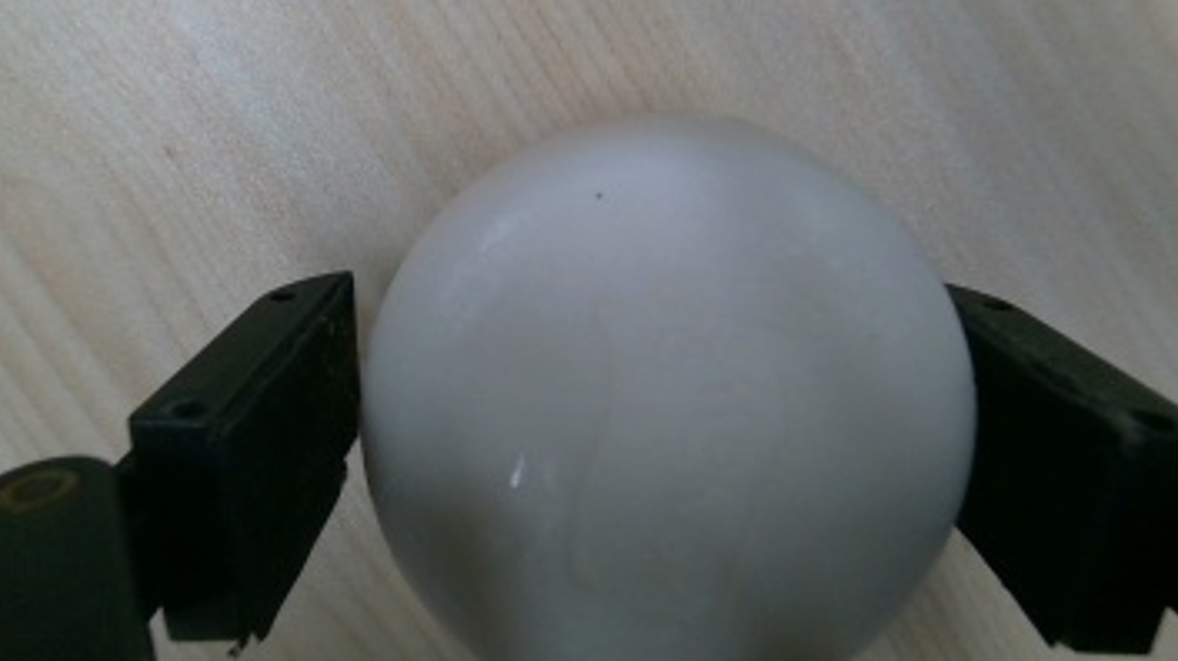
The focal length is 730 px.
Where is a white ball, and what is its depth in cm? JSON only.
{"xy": [669, 415], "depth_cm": 6.1}
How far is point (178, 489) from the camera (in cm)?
6.2
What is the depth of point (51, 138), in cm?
10.3
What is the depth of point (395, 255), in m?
0.105
